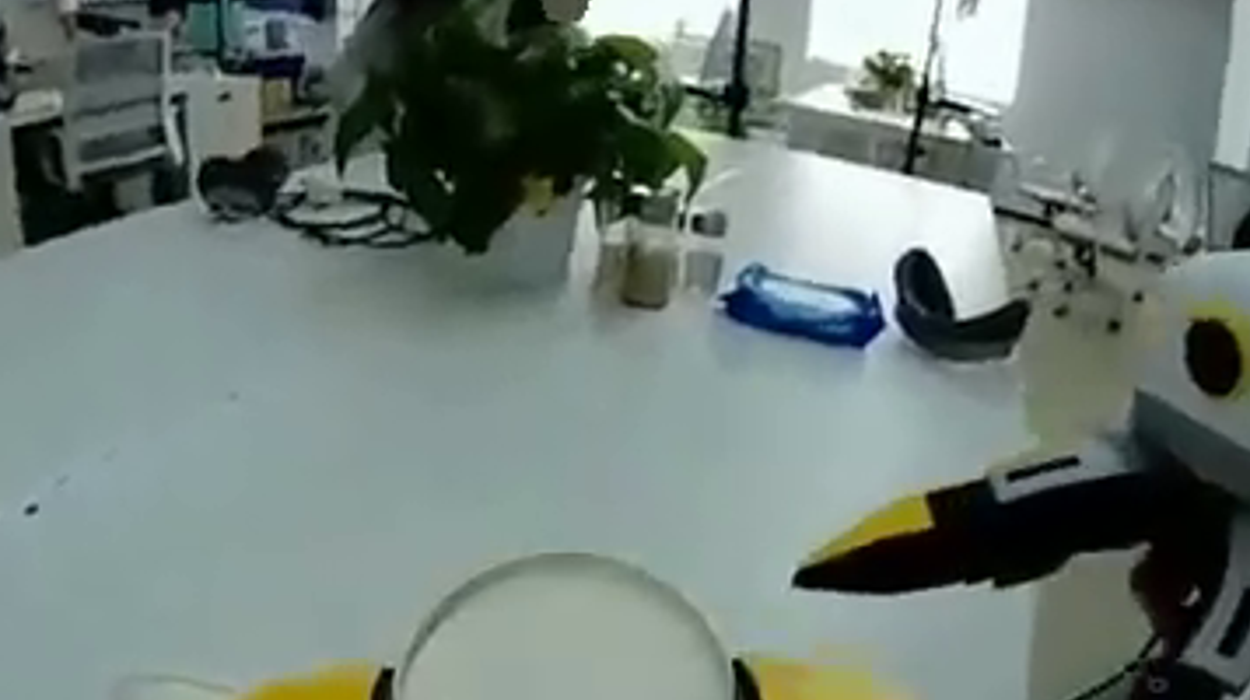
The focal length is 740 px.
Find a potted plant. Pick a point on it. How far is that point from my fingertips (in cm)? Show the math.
Where the fingertips would meet: at (539, 605), depth ≈ 12.4 cm
Potted plant: at (516, 127), depth ≈ 69.3 cm
Ahead = object depth − fingertip depth = 69.3 − 12.4 = 56.9 cm
Right of the fingertips ≈ -3.3 cm
Down from the fingertips ≈ -23.5 cm
Total distance = √(ahead² + right² + down²) = √(56.9² + (-3.3)² + (-23.5)²) = 61.7 cm
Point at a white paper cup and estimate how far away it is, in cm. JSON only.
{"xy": [561, 687], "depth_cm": 10.1}
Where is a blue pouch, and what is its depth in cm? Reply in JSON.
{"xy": [772, 302], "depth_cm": 77.2}
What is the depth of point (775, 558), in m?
0.444
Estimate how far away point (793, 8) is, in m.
5.252
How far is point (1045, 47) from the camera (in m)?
4.319
